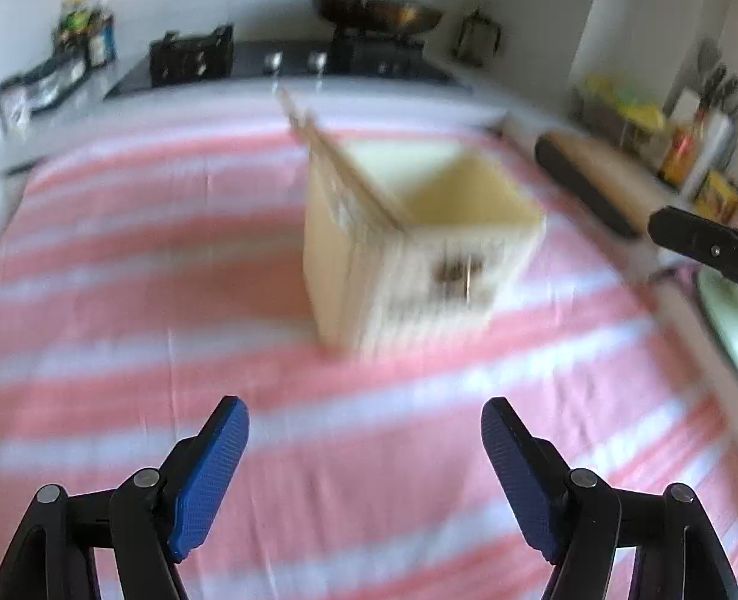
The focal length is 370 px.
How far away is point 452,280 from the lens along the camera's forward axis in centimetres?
24.3

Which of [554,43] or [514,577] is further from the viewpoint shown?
[554,43]

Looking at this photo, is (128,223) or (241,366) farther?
(128,223)

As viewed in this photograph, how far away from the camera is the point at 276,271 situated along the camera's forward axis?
13.29 inches

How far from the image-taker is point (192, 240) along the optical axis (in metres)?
0.346

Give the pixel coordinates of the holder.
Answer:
(415, 243)

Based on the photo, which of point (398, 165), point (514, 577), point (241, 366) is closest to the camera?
point (514, 577)

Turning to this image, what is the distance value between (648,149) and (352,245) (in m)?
0.859

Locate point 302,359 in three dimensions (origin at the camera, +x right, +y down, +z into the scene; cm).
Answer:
(-5.1, 4.6, 28.2)

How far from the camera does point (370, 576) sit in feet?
0.609

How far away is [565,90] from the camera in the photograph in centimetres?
71.7

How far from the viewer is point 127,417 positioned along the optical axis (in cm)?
22.1

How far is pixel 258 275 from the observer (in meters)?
0.331

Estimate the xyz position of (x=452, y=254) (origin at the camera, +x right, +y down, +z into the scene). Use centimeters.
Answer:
(5.1, -2.8, 22.3)

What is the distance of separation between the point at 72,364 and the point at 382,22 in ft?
2.575

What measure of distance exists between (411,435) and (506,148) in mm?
578

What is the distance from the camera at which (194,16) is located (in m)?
0.733

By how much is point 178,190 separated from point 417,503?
417mm
